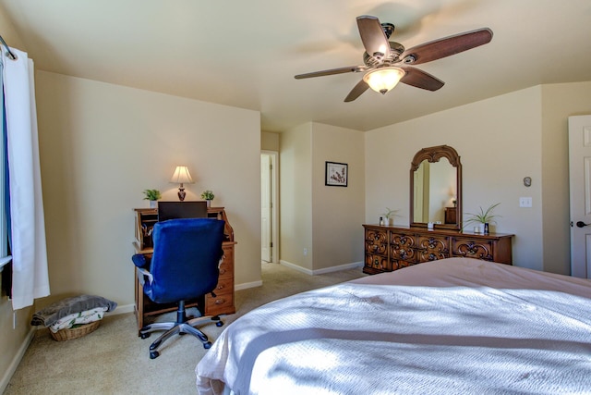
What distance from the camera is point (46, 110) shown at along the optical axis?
2.71 metres

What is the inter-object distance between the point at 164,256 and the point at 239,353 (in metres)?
1.36

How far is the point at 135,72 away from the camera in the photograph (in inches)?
106

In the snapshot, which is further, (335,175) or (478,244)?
(335,175)

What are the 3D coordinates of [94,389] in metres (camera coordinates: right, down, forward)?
(-1.23, 1.18, 1.80)

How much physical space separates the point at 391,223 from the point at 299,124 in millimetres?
2105

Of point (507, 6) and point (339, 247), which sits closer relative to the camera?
point (507, 6)

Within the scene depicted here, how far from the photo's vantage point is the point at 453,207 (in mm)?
3812

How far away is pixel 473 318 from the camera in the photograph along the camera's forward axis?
1.07 m

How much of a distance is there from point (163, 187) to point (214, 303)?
1384 millimetres

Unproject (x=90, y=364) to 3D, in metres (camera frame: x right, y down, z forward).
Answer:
(-1.44, 1.17, 2.07)

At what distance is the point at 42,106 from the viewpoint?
269cm

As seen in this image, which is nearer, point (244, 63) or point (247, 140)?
point (244, 63)

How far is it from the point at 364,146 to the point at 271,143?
62.8 inches

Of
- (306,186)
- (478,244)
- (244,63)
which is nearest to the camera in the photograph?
(244,63)

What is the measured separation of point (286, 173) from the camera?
4.98 meters

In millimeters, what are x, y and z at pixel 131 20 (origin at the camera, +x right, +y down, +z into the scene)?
(-1080, -1162, 1928)

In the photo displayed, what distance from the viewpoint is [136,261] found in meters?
2.28

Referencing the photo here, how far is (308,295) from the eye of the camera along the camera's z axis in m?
1.33

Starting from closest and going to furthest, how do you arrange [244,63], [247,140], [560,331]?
[560,331] < [244,63] < [247,140]

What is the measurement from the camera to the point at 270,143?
16.6ft

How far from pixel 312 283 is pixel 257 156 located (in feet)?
6.13

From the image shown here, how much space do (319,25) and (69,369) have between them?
9.46 feet
